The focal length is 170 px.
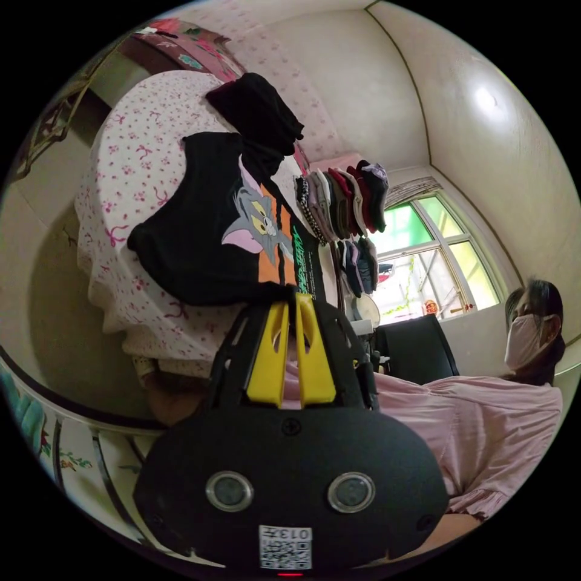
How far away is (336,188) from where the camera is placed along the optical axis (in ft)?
2.352

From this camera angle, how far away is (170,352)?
0.747 ft

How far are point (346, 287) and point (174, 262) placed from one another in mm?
1231

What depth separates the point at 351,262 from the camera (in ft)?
3.609

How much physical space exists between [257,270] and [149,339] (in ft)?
0.829

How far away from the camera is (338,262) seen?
117.5 centimetres

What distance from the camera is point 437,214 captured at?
1908 millimetres

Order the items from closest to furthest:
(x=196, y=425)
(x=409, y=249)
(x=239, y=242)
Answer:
(x=196, y=425) → (x=239, y=242) → (x=409, y=249)

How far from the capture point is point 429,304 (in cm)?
283.6

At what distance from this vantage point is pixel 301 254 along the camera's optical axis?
1.965 feet

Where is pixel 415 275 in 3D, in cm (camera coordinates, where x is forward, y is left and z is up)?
(372.5, -316.7, 50.7)

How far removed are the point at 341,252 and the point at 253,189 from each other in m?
0.933

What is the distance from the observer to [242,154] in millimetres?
347

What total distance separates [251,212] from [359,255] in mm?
945

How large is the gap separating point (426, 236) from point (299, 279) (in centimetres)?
226.5

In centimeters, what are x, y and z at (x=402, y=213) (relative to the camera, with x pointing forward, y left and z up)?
(212.9, -169.0, 125.0)

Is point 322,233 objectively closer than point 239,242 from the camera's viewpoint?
No

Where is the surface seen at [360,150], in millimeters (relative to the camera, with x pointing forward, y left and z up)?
(1948, -1045, 2242)

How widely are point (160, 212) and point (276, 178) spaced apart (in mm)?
535

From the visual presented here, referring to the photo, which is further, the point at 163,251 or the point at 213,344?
the point at 213,344

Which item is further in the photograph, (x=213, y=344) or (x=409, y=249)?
(x=409, y=249)

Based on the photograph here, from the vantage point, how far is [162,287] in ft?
0.529

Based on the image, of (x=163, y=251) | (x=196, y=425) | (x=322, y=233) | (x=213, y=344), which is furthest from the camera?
(x=322, y=233)
